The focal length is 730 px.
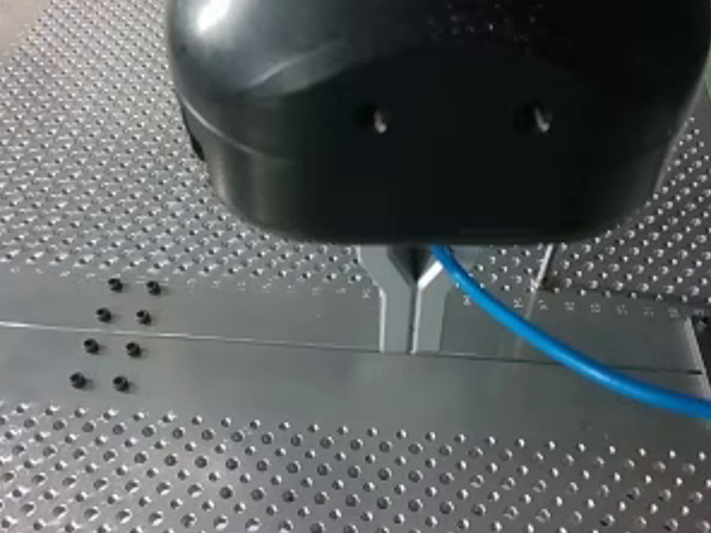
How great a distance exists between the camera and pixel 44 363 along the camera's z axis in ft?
1.720

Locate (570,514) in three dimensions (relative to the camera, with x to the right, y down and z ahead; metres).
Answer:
(0.136, 0.157, 0.457)

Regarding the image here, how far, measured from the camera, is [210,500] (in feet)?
1.496

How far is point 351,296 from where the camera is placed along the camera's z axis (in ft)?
1.879

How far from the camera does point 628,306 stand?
572 millimetres

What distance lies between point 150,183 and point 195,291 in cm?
14.0

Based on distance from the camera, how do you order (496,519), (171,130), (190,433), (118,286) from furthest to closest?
(171,130) → (118,286) → (190,433) → (496,519)

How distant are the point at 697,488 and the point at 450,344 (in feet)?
0.618

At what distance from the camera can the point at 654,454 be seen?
1.587 ft

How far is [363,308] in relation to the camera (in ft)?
1.855

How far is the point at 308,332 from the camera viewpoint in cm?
54.8

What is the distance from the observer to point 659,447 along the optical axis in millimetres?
488

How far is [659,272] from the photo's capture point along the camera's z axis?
1.956 ft

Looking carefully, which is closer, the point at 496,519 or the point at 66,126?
the point at 496,519

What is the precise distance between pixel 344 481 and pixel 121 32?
1.955 feet

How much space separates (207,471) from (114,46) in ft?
1.746

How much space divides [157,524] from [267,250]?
240 mm

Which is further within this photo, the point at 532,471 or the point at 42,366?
the point at 42,366

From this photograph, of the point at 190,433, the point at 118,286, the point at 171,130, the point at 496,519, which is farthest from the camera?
the point at 171,130

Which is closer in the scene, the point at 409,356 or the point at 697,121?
the point at 409,356

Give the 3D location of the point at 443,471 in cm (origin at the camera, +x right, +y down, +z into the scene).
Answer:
(5.7, 13.4, 47.2)

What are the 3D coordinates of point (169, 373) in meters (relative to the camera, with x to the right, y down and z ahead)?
(-0.133, 0.077, 0.521)

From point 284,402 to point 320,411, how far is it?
0.087 ft
